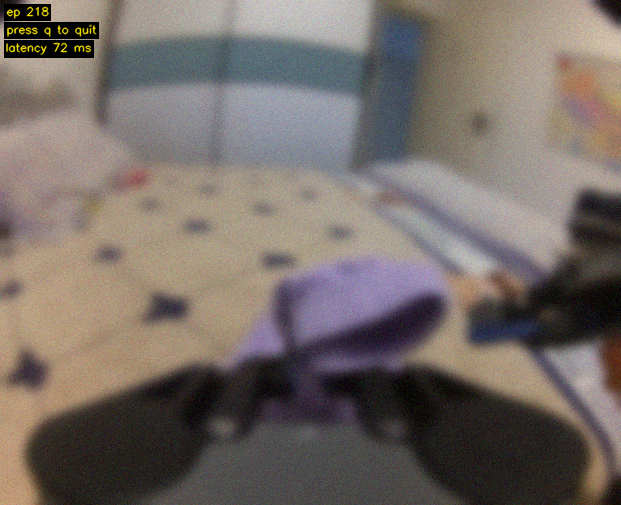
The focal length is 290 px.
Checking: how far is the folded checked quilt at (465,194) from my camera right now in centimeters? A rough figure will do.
around 93 centimeters

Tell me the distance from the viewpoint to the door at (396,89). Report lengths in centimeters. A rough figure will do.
around 234 centimeters

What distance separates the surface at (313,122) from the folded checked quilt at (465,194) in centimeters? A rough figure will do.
around 109 centimeters

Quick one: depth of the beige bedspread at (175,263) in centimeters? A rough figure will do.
around 44 centimeters

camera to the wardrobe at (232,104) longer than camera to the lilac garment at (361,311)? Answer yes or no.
yes

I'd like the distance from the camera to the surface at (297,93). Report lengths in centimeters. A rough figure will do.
around 151 centimeters

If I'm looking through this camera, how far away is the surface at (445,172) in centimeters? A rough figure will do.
around 131 centimeters

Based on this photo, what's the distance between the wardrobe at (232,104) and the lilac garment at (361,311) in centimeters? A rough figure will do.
around 177 centimeters

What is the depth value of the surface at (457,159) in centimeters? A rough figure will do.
around 194 centimeters

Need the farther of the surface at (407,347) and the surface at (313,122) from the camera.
the surface at (313,122)

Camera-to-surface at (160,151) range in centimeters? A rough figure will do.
around 150 centimeters

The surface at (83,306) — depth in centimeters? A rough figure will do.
around 31 centimeters

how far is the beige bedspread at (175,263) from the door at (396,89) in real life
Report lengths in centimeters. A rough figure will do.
around 283 centimeters

